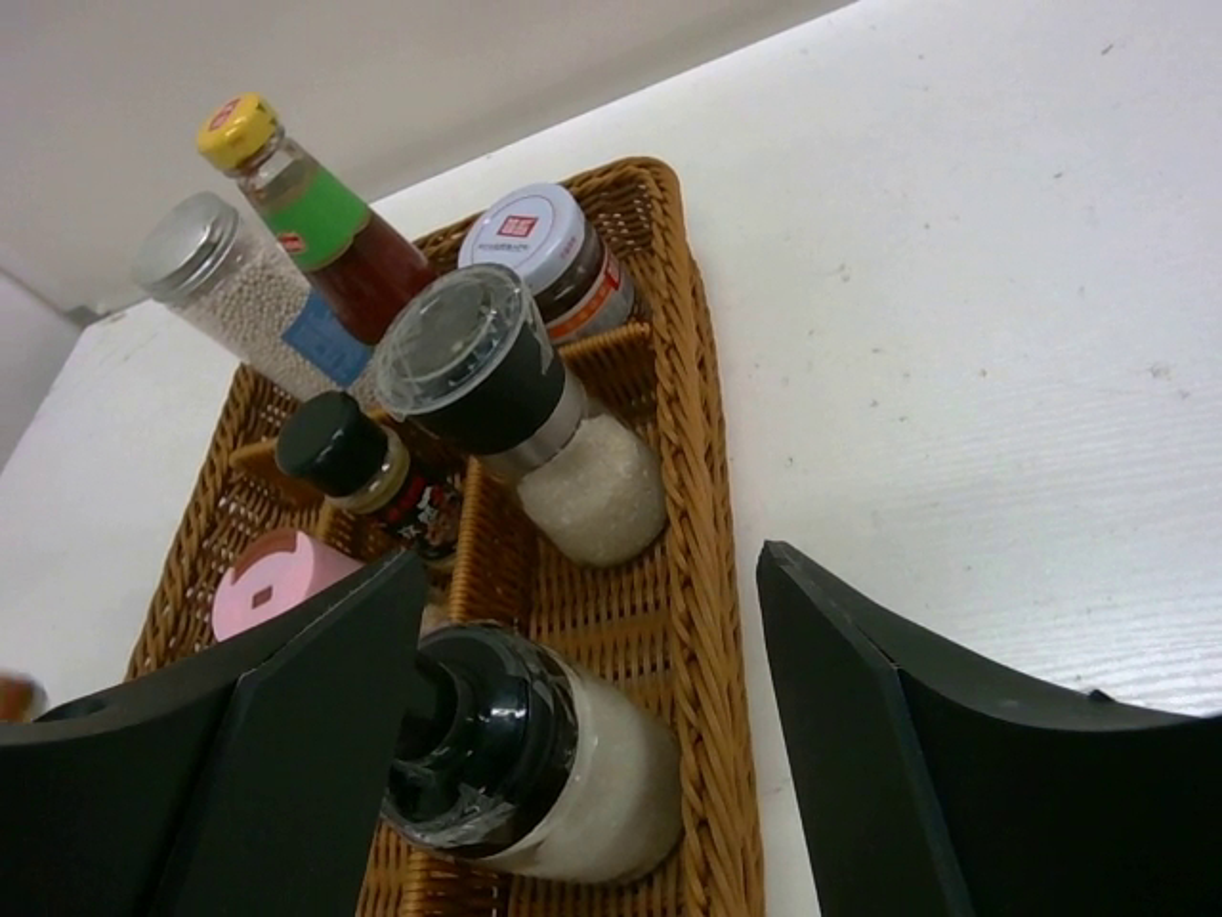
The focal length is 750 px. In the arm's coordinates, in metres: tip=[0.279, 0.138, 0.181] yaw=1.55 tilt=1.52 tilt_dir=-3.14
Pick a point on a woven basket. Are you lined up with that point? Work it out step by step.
Woven basket: at (652, 621)
Where the gripper would land, going straight down: (805, 764)
Offset right in the picture ≈ -0.051 m
Offset up in the picture ≈ 0.061 m
Picture right, in the arm's axes = (cos(yaw), sin(yaw)) = (cos(1.55), sin(1.55)) = (0.021, 1.000)
Picture up, in the arm's axes = (-sin(yaw), cos(yaw)) = (-1.000, 0.021)
Move = offset right × picture right + offset up × picture up = -0.051 × (0.021, 1.000) + 0.061 × (-1.000, 0.021) = (-0.062, -0.050) m
Goal = tip + move = (0.279, 0.138) + (-0.062, -0.050) = (0.217, 0.088) m
Distance to move = √((-0.062)² + (-0.050)²) = 0.080 m
Lined up (within 0.02 m)? 0.080 ≥ 0.02, so no
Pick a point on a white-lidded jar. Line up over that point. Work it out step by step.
White-lidded jar: at (537, 230)
Where the gripper would land, going straight down: (805, 764)
Offset right in the picture ≈ -0.053 m
Offset up in the picture ≈ 0.201 m
Picture right, in the arm's axes = (cos(yaw), sin(yaw)) = (cos(1.55), sin(1.55)) = (0.021, 1.000)
Picture up, in the arm's axes = (-sin(yaw), cos(yaw)) = (-1.000, 0.021)
Move = offset right × picture right + offset up × picture up = -0.053 × (0.021, 1.000) + 0.201 × (-1.000, 0.021) = (-0.202, -0.049) m
Goal = tip + move = (0.279, 0.138) + (-0.202, -0.049) = (0.077, 0.089) m
Distance to move = √((-0.202)² + (-0.049)²) = 0.208 m
Lined up already (within 0.02 m)? 0.208 ≥ 0.02, so no
